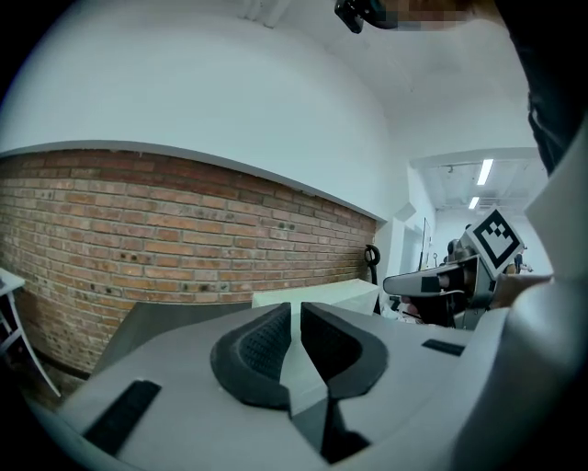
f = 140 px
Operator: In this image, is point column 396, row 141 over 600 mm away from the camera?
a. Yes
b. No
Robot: a.
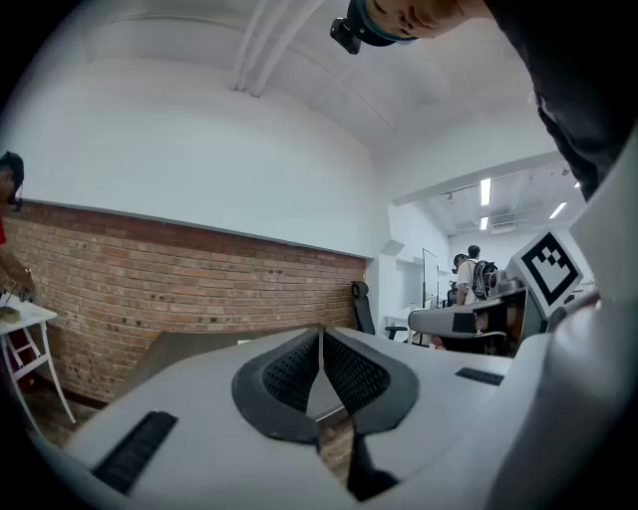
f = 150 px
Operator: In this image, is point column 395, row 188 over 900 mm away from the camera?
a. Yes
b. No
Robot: a.
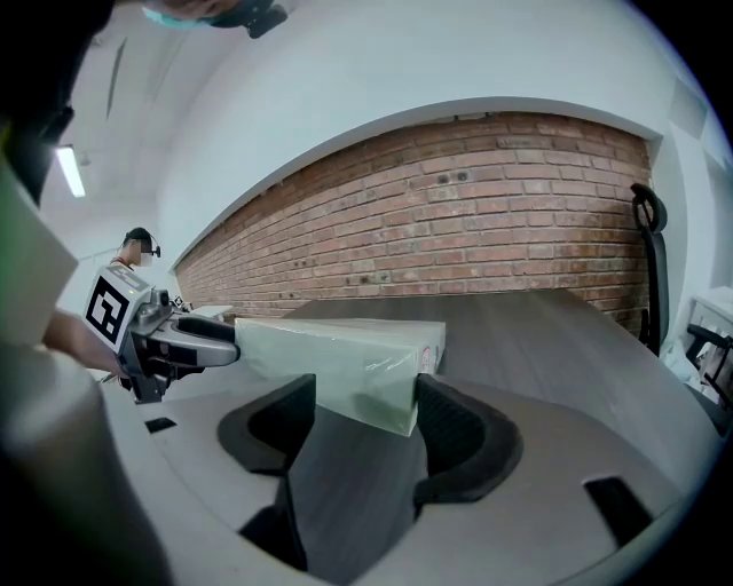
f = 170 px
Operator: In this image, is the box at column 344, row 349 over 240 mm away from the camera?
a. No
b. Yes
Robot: a.
